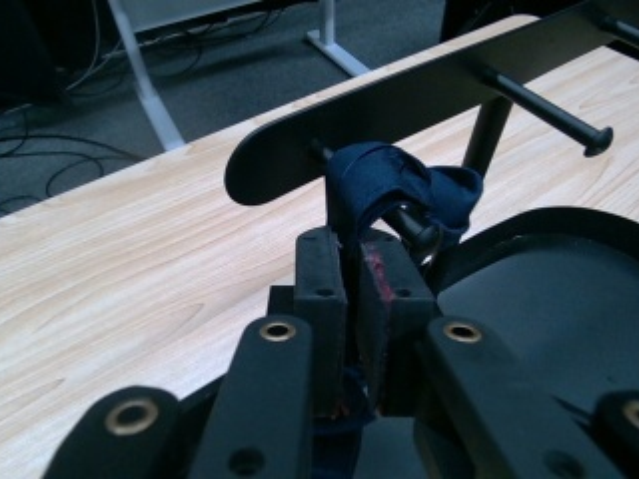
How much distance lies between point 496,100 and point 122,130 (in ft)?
4.959

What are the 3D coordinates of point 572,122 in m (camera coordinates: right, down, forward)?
(0.069, -0.032, 0.121)

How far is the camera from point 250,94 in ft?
5.138

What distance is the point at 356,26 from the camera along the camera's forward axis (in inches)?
74.20

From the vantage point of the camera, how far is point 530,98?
0.128m

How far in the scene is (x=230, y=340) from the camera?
0.283m

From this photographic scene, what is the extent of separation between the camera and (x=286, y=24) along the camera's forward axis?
189.4cm

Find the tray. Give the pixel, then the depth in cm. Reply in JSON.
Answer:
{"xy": [600, 300], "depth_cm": 29.4}

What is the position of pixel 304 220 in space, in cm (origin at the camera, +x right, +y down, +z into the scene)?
(-1.2, -1.5, 34.7)

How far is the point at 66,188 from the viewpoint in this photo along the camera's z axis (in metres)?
1.283

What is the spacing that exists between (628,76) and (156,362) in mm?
530

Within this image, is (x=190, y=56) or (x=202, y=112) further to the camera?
(x=190, y=56)

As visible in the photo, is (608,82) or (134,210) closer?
(134,210)

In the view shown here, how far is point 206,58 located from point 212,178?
154.9 cm

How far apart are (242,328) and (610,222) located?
26.3cm

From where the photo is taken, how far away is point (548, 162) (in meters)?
0.385

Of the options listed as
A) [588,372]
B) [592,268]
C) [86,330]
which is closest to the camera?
[588,372]

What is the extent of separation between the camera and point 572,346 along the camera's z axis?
10.82 inches

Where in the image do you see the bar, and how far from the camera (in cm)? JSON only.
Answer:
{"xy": [438, 90], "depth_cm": 12.9}
